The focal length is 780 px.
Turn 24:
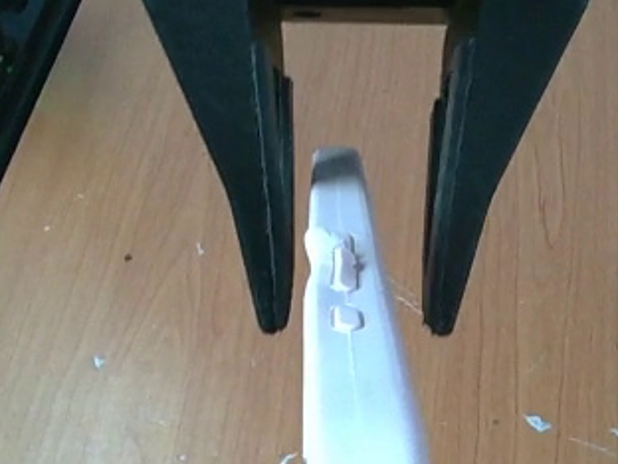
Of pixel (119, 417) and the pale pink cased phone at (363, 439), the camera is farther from pixel (119, 417).
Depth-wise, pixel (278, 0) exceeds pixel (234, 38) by 3.7 centimeters.
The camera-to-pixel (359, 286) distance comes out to 10.6 centimeters.
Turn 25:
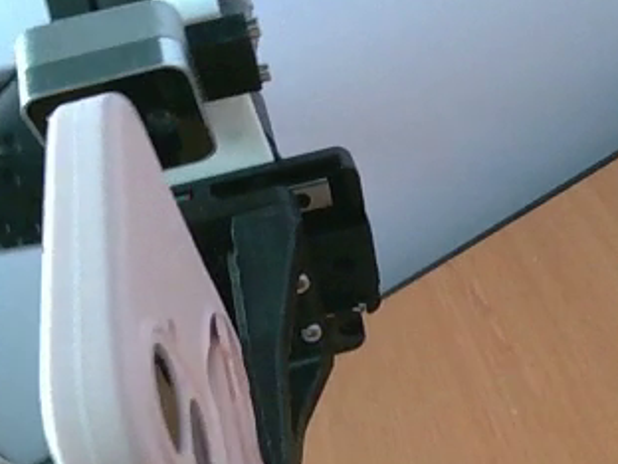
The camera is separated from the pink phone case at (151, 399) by 10.6 centimeters.
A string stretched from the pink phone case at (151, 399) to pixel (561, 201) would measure 65.1 centimeters.
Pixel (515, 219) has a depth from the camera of 72.9 centimeters.
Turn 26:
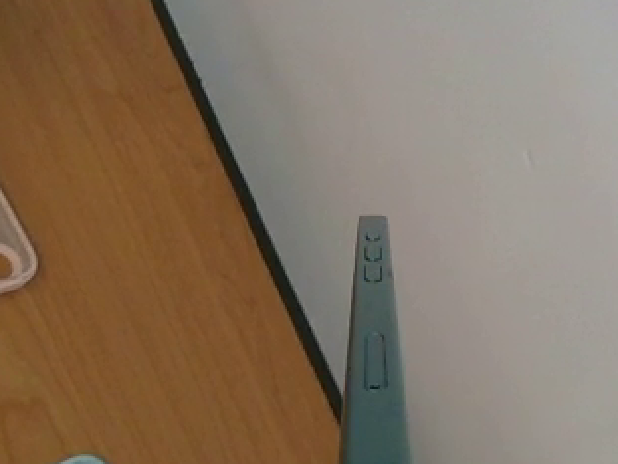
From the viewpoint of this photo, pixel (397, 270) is 50.3 centimeters away.
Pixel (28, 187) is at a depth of 44.2 centimeters.
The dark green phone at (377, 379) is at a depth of 10.2 centimeters.
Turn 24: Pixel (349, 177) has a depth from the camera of 14.6 centimeters.
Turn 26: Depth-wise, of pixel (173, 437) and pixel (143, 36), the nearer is pixel (173, 437).
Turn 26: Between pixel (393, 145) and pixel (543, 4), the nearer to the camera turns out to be pixel (543, 4).
